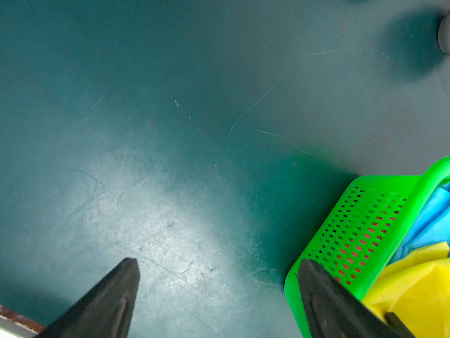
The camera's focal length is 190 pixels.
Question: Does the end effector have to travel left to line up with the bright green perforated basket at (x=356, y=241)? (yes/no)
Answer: No

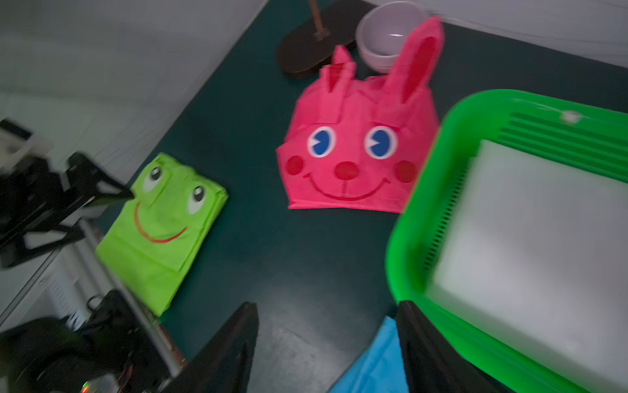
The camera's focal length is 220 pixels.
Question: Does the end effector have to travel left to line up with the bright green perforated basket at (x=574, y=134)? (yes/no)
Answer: No

